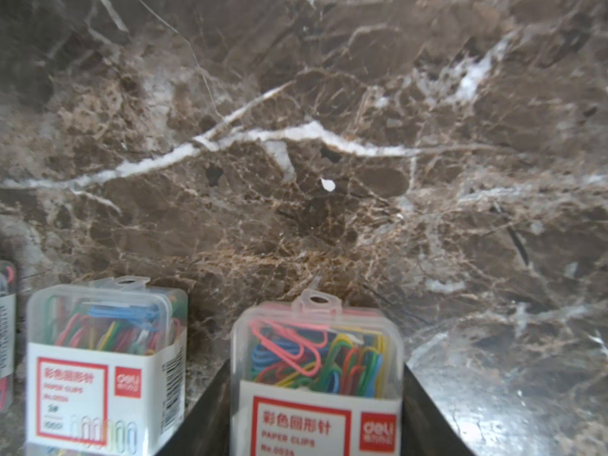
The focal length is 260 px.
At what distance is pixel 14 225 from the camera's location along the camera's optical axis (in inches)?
4.84

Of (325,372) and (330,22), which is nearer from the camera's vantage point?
(325,372)

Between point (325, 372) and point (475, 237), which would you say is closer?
point (325, 372)

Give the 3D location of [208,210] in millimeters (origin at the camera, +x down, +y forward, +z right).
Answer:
(-7, 112, -41)

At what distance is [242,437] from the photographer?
0.244 feet

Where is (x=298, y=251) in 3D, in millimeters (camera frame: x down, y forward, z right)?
(9, 109, -2)

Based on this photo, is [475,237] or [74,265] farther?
[74,265]

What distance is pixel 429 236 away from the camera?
0.10 metres

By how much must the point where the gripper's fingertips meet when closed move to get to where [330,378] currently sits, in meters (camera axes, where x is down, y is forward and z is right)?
(-0.009, -0.020, 0.005)

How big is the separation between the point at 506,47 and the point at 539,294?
0.300ft

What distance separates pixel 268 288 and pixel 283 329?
0.109 ft

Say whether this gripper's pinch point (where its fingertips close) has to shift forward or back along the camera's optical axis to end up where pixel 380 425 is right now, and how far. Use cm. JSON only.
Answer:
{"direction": "back", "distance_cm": 2.4}

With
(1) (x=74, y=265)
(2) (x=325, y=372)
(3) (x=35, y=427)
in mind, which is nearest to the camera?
(2) (x=325, y=372)

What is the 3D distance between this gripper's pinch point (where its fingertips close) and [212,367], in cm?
4.8

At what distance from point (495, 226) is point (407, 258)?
0.04 metres

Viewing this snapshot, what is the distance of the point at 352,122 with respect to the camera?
104 mm

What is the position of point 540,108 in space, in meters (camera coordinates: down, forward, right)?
(-0.043, 0.096, 0.092)

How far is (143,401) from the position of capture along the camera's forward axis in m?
0.09

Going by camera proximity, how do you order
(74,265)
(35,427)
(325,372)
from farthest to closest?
(74,265) > (35,427) > (325,372)

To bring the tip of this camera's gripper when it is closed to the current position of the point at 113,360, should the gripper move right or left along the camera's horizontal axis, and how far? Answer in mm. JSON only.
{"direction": "left", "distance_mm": 70}

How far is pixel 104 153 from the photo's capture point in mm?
117

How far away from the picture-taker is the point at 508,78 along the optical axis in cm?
9.7

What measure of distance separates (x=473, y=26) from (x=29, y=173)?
200 millimetres

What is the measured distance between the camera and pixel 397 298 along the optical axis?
0.10 m

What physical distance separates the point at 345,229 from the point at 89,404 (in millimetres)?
112

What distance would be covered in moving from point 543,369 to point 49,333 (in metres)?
0.19

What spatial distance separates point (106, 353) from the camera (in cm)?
9.3
